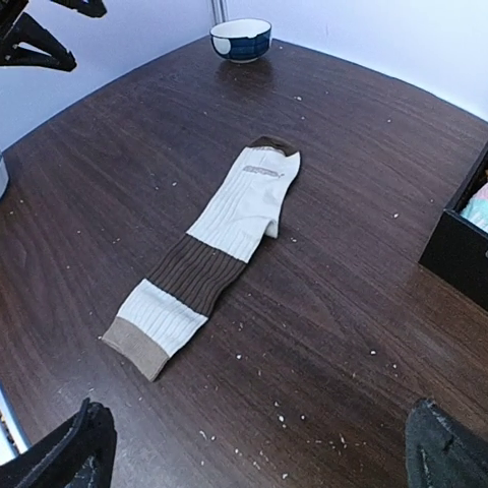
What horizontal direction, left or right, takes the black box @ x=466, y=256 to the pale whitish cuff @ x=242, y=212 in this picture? left
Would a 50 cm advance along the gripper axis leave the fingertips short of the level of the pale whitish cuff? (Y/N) N
